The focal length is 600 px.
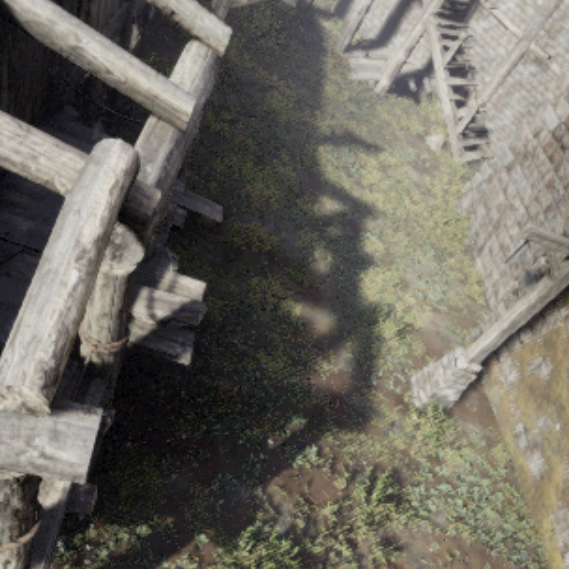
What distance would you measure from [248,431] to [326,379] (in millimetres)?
2382

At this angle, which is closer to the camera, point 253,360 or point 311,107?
point 253,360

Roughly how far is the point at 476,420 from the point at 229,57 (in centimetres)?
1343

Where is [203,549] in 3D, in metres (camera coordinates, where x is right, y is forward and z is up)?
(-1.25, 9.61, -4.26)

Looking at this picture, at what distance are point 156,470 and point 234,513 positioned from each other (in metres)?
1.49

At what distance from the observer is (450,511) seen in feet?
36.6

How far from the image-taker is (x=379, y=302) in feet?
49.7

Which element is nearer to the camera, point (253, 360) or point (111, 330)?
point (111, 330)

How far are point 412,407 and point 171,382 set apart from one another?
527 centimetres

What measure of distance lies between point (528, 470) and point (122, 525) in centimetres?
808

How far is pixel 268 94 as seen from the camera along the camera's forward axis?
19.1 meters

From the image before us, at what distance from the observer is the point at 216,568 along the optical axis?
937 cm

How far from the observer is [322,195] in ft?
56.4

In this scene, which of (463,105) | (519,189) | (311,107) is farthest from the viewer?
(463,105)

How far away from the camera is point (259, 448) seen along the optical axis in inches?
434

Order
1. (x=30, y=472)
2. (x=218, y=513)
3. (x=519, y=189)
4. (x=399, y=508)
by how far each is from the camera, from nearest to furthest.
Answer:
(x=30, y=472), (x=218, y=513), (x=399, y=508), (x=519, y=189)

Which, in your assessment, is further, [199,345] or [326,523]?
[199,345]

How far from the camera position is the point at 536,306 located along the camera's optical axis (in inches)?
421

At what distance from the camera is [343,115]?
2066 centimetres

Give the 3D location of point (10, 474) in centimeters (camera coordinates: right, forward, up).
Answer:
(-207, 495, -150)

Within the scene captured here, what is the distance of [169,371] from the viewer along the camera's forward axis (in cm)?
1155

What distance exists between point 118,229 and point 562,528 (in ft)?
32.7

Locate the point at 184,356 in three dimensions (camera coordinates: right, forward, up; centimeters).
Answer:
(-130, 840, -101)
